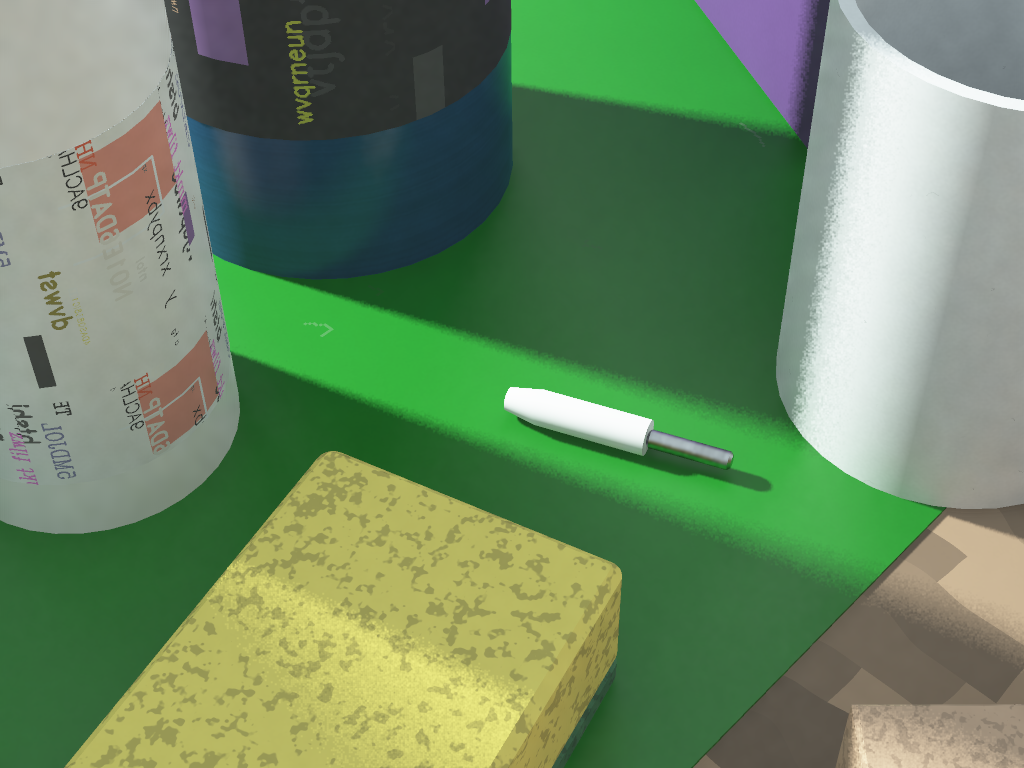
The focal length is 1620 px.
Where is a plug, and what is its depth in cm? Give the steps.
Location: (607, 426)
Edges: (505, 398), (732, 461)
Size in the image = √((732 − 505)² + (461 − 398)²) = 236 px
Physical size ≈ 4.9 cm
Depth = focal length × physical size ÷ size in the image = 1620 × 4.9 ÷ 236 = 33.6 cm
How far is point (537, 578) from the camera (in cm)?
27.3
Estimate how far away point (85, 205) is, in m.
0.270
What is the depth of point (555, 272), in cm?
37.6
